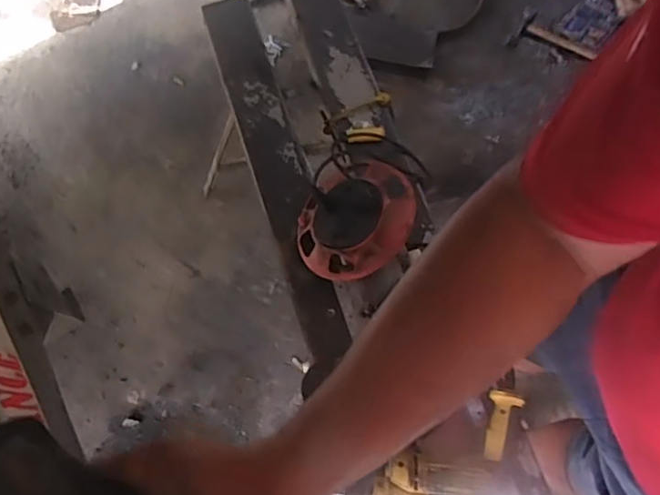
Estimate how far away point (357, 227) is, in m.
0.900
